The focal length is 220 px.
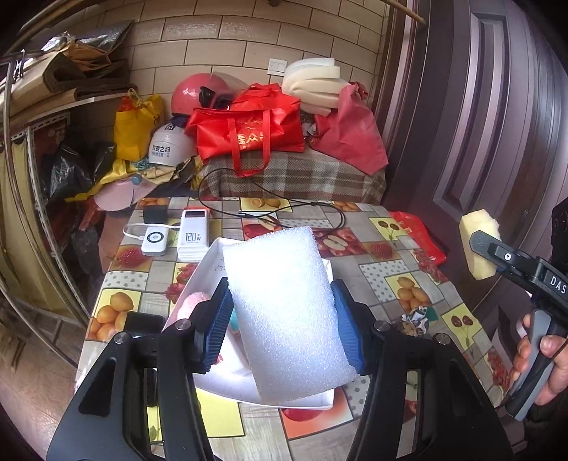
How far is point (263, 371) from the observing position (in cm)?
9.2

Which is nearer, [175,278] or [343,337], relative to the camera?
[343,337]

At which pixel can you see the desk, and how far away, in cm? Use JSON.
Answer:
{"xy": [391, 284], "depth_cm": 48.3}

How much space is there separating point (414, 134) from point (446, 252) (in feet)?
1.738

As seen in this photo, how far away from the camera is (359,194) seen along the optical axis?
85.8cm

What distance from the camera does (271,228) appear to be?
23.31 inches

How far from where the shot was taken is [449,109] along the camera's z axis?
64.6 centimetres

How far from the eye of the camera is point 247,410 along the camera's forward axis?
22.7 centimetres

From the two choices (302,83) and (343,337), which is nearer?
(343,337)

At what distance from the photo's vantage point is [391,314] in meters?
0.411

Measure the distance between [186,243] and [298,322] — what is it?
0.392 m

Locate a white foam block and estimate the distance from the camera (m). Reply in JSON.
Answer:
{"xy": [284, 316], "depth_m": 0.100}

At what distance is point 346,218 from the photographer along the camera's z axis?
2.293ft

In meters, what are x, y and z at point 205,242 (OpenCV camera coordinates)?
(-0.162, 0.022, 0.446)

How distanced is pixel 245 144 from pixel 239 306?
0.672 meters

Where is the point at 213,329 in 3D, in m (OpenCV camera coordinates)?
(-0.026, 0.038, 0.077)

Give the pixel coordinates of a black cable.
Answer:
[249, 214]

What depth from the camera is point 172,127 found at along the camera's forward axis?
70.8cm

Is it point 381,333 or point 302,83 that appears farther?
point 302,83

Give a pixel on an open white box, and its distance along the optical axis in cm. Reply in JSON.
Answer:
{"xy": [209, 262], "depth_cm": 43.6}

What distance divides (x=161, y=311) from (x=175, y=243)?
0.627 ft
